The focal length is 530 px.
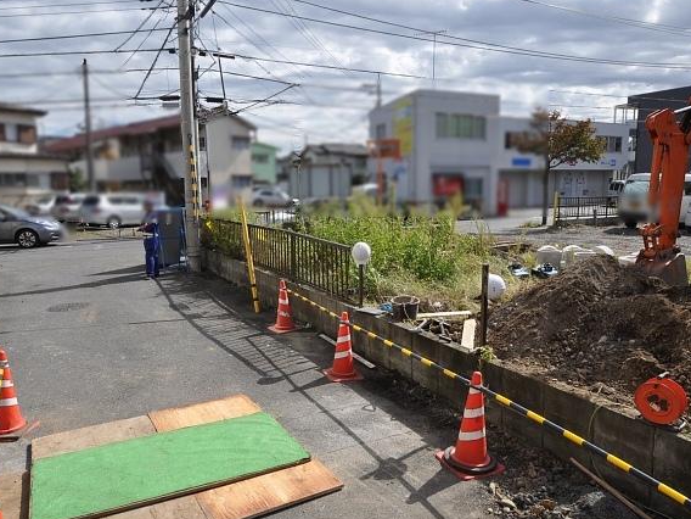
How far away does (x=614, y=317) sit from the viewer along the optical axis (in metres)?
5.02

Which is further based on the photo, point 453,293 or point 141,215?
point 453,293

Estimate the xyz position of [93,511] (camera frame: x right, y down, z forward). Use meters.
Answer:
(-1.66, 1.65, 3.46)

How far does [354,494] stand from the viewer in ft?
12.4

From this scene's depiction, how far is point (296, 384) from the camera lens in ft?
19.1

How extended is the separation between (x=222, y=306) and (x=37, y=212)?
22.4ft

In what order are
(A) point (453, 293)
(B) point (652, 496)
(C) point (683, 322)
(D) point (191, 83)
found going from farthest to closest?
1. (D) point (191, 83)
2. (A) point (453, 293)
3. (C) point (683, 322)
4. (B) point (652, 496)

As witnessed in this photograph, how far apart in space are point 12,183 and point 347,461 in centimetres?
313

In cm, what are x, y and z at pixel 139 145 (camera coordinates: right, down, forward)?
(-119, -66, 305)

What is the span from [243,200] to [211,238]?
7.29m

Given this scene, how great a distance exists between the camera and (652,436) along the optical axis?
343 cm

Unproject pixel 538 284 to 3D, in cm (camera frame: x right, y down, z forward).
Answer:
(219, 28, 611)

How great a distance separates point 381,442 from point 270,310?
15.6 ft

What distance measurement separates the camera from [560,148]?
233 inches

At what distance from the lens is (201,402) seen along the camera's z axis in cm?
538

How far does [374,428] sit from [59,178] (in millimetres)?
3434

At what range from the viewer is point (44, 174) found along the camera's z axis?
2.34 m

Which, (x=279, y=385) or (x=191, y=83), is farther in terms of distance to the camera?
(x=191, y=83)

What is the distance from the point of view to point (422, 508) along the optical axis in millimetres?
3634

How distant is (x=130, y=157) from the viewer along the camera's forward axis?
282 cm

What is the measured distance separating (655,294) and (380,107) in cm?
369

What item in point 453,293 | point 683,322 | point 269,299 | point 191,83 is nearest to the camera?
point 683,322
